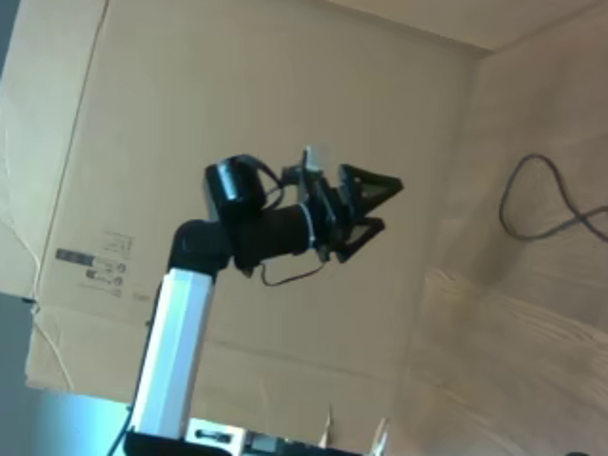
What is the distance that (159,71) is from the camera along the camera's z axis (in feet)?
3.390

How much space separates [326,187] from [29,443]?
3163 millimetres

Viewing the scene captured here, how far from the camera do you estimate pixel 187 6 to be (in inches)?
41.11

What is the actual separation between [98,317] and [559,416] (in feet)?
2.307

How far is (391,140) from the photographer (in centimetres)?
112.1

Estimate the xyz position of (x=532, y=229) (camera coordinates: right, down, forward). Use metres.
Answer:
(0.279, 0.003, 0.785)

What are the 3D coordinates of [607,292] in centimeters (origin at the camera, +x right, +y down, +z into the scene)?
(29.4, 6.4, 62.6)

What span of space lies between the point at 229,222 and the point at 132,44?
18.56 inches

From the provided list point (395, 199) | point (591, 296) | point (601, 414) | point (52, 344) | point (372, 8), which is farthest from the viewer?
point (395, 199)

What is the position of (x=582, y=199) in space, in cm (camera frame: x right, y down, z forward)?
(30.2, -3.0, 70.2)

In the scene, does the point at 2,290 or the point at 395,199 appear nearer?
the point at 2,290

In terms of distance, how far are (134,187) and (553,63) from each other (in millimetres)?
649

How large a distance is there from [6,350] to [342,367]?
2.742 m

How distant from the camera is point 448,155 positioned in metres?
1.103

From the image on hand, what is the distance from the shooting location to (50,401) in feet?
10.636

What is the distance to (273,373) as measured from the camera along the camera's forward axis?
1.062 meters

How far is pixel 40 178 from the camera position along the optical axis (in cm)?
99.3

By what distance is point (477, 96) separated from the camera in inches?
41.38

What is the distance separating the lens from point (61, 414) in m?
3.249

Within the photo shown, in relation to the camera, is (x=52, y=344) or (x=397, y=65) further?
(x=397, y=65)

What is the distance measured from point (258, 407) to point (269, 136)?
0.467 meters

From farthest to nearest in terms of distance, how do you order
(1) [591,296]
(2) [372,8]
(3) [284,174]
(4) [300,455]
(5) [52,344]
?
(4) [300,455]
(5) [52,344]
(2) [372,8]
(3) [284,174]
(1) [591,296]

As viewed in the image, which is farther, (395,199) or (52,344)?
(395,199)
